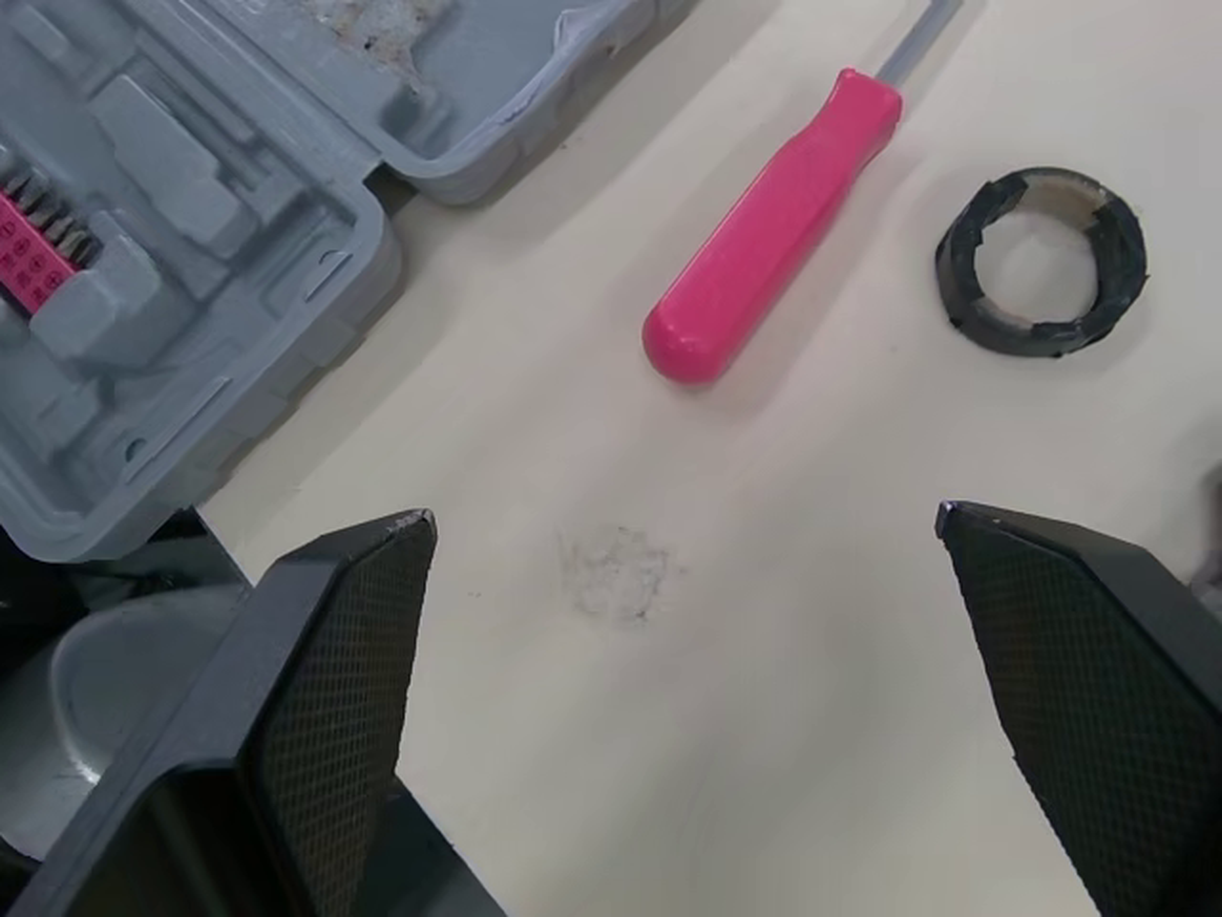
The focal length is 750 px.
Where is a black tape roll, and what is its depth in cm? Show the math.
Location: (1066, 195)
Edges: (980, 344), (1103, 186)
Size in the image = sqrt((1103 - 980)**2 + (344 - 186)**2) = 200 px
Actual size ~ 4.4 cm
Distance from the camera = focal length * actual size / size in the image = 750 * 4.4 / 200 = 16.5 cm
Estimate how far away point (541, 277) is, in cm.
19.3
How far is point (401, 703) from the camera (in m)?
0.086
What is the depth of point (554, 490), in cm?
18.1
